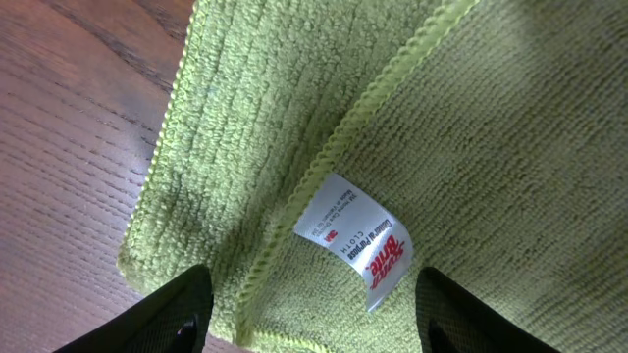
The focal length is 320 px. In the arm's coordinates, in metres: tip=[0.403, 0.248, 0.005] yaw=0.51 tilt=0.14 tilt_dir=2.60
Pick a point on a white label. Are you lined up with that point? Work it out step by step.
White label: pixel (358, 240)
Going straight down, the gripper lands at: (312, 276)
Offset right in the picture ≈ 0.014 m
Offset up in the picture ≈ 0.016 m
Picture right, in the arm's axes = (cos(yaw), sin(yaw)) = (cos(0.51), sin(0.51)) = (0.873, 0.488)
Picture up, in the arm's axes = (-sin(yaw), cos(yaw)) = (-0.488, 0.873)
Move = offset right × picture right + offset up × picture up = 0.014 × (0.873, 0.488) + 0.016 × (-0.488, 0.873) = (0.004, 0.021) m
Goal = tip + move = (0.403, 0.248) + (0.004, 0.021) = (0.407, 0.269) m
Length of the move = √(0.004² + 0.021²) = 0.021 m
Lined up (within 0.02 m)? 0.021 ≥ 0.02, so no
